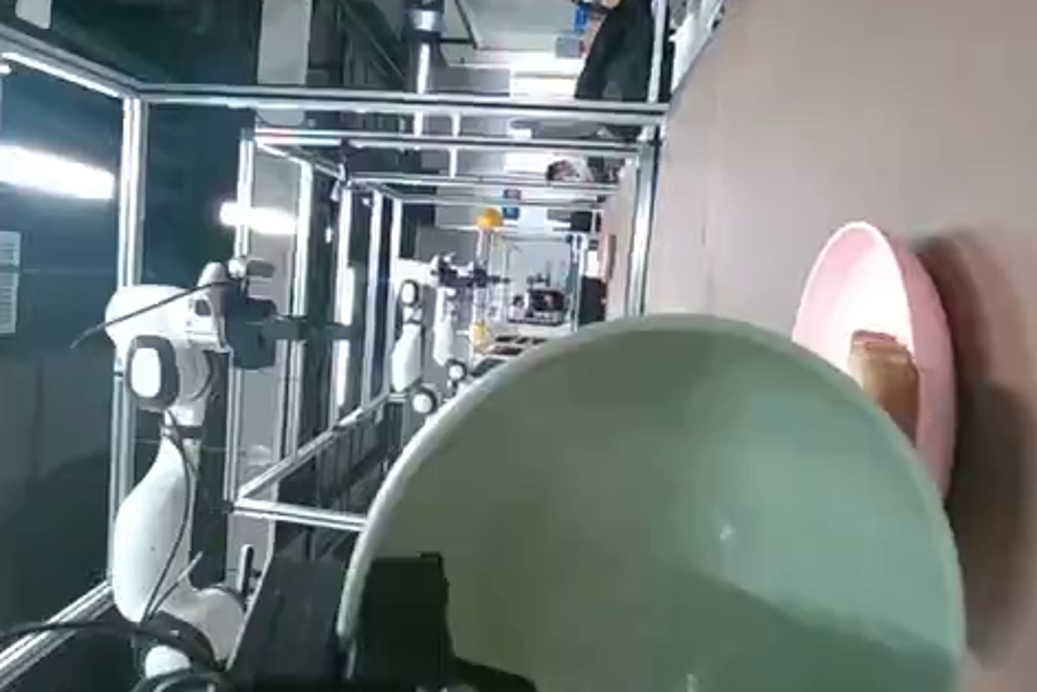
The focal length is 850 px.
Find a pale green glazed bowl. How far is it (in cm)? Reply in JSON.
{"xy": [674, 514], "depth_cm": 17.6}
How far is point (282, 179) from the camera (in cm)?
402.6
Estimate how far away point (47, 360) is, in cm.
373.1
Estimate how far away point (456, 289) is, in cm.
387.5
